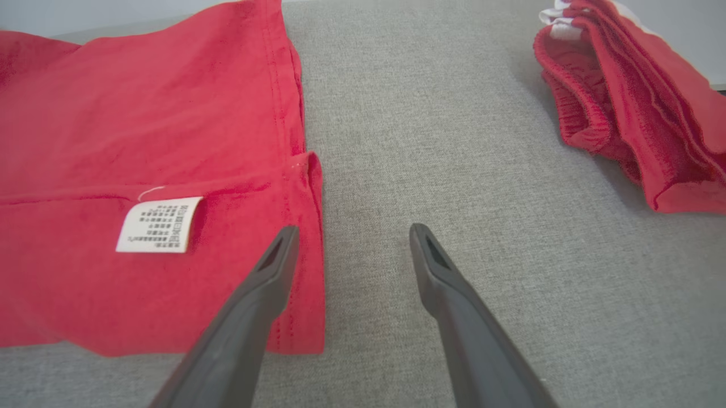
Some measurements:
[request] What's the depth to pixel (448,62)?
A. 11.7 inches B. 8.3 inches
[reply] B
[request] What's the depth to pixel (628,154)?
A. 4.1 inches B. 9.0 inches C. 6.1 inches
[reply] C
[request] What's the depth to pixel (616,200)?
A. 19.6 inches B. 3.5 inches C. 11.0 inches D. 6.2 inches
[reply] D
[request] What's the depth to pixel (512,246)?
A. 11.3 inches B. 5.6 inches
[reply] B
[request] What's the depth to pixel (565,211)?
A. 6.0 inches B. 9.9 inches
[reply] A
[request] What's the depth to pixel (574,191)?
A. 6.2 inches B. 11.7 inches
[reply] A
